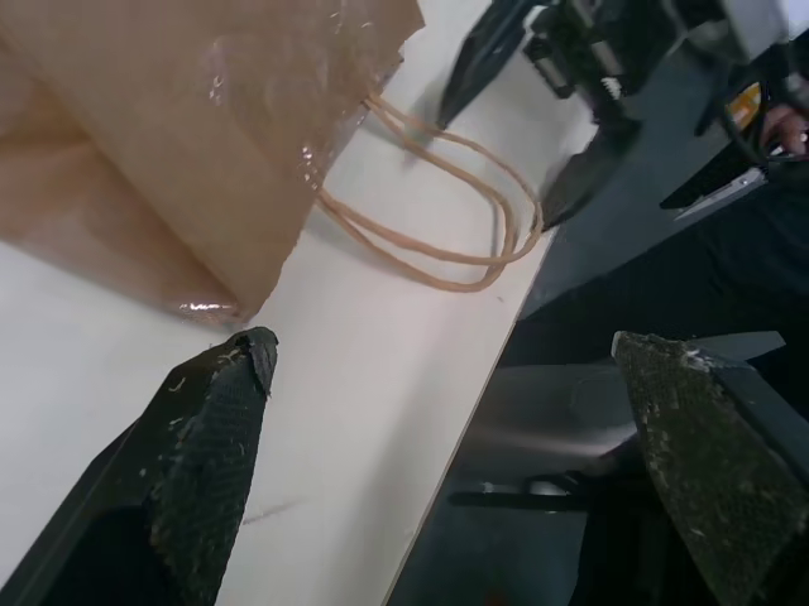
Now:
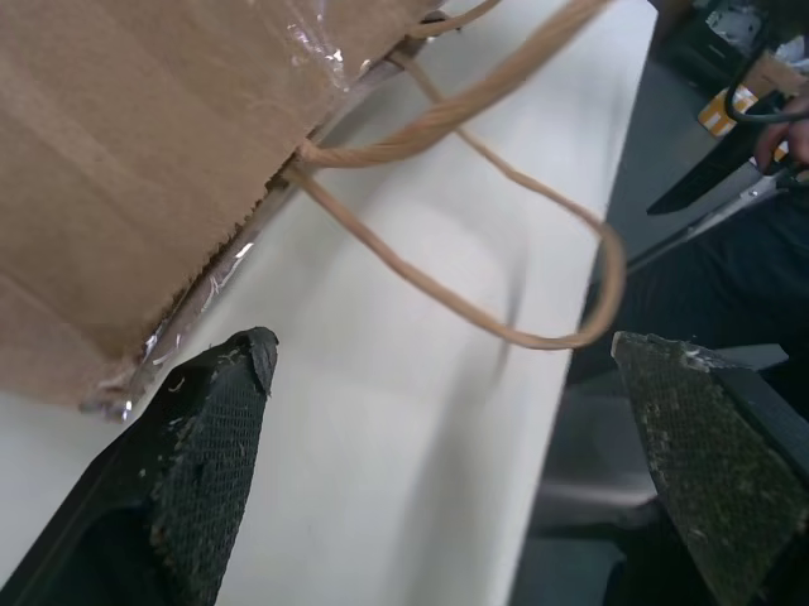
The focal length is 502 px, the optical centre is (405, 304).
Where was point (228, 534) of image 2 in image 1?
on the gripper
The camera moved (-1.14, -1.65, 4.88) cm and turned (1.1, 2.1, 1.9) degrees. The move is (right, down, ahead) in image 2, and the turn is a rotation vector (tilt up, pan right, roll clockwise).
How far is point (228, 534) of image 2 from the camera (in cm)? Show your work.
Same point in image 1: it moves with the camera, so can't triangulate
Depth ≈ 7.5 cm
